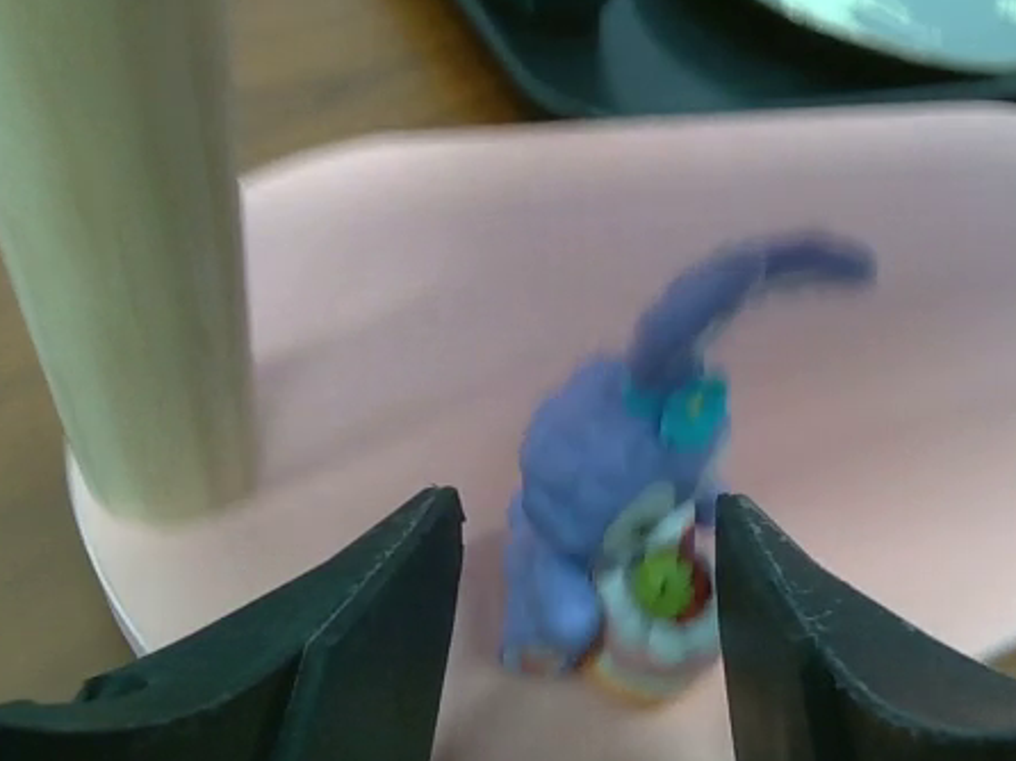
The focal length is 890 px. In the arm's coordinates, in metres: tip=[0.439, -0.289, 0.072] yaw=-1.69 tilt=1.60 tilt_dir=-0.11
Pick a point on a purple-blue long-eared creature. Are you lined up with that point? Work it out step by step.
Purple-blue long-eared creature: pixel (634, 429)
Where the gripper would land if lowered vertically: (587, 516)
Offset right in the picture ≈ 0.003 m
Offset up in the picture ≈ 0.002 m
Picture right, in the arm's axes = (cos(yaw), sin(yaw)) = (cos(-1.69), sin(-1.69)) = (-0.119, -0.993)
Picture up, in the arm's axes = (-sin(yaw), cos(yaw)) = (0.993, -0.119)
Move = offset right · picture right + offset up · picture up = 0.003 · (-0.119, -0.993) + 0.002 · (0.993, -0.119) = (0.002, -0.003) m
New position = tip + move = (0.439, -0.289) + (0.002, -0.003) = (0.441, -0.292) m
Distance to move = √(0.002² + (-0.003)²) = 0.004 m
Lined up (within 0.02 m)? 0.004 < 0.02, so yes
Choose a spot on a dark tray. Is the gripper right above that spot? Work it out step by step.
Dark tray: pixel (679, 44)
Where the gripper would land if lowered vertically: (587, 516)
Offset right in the picture ≈ 0.038 m
Offset up in the picture ≈ 0.265 m
Picture right, in the arm's axes = (cos(yaw), sin(yaw)) = (cos(-1.69), sin(-1.69)) = (-0.119, -0.993)
Picture up, in the arm's axes = (-sin(yaw), cos(yaw)) = (0.993, -0.119)
Move = offset right · picture right + offset up · picture up = 0.038 · (-0.119, -0.993) + 0.265 · (0.993, -0.119) = (0.259, -0.069) m
New position = tip + move = (0.439, -0.289) + (0.259, -0.069) = (0.698, -0.358) m
Distance to move = √(0.259² + (-0.069)²) = 0.268 m
Lined up (within 0.02 m)? 0.268 ≥ 0.02, so no
